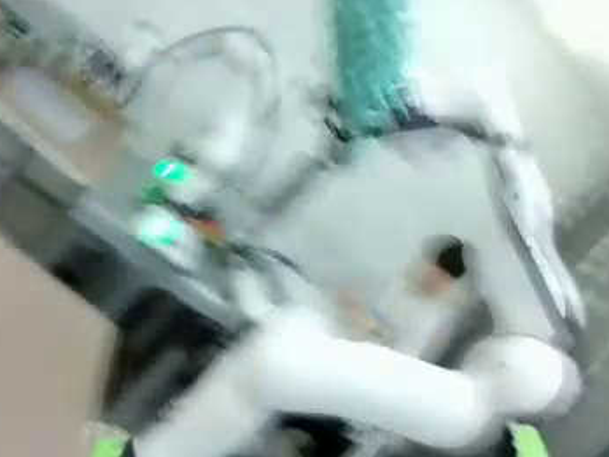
Prompt: Please report the distance between the lens and point (368, 177).
Response: 4.44 meters

Prompt: Please compute the straight-line distance between point (548, 132) and point (455, 168).
Response: 0.74 meters

Prompt: Which is nearer in depth, point (196, 421) or point (455, 168)?
Response: point (196, 421)

Prompt: Report the point-to-point distance between point (368, 177) and point (116, 200).
Response: 2.50 meters

Prompt: What is the distance between the camera and point (184, 309)?
Response: 2.36 meters

Prompt: What is the distance between point (184, 309) and point (196, 421), measured point to point?
Response: 1.53 meters

Prompt: How far does point (293, 11) lie from the point of view of this shot?
Response: 4.03 meters

